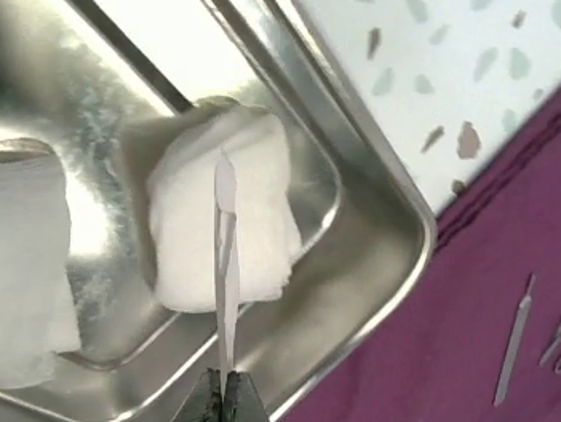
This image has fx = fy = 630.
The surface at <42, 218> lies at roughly 17.3 centimeters from the camera.
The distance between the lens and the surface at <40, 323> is 18.7 centimeters.
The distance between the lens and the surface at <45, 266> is 18.1 centimeters.
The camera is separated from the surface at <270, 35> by 19.5 centimeters.
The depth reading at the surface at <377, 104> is 23.3 centimeters.
